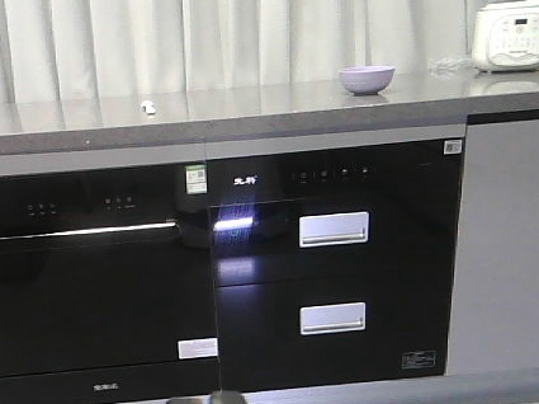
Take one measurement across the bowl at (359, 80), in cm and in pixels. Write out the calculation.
Physical span ≈ 11.0 cm
Edge pixels: (341, 80), (389, 80)
Apparent span = 389 - 341 = 48 px
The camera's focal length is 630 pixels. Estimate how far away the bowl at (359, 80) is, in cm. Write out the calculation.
Depth = focal length * physical span / apparent span = 630 * 11.0 / 48 = 144.4 cm
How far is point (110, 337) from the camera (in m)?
1.548
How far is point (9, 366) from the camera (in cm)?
155.5
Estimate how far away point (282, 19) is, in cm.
186.6
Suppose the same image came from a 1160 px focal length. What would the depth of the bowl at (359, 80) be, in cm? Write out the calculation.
Depth = focal length * physical span / apparent span = 1160 * 11.0 / 48 = 265.8 cm
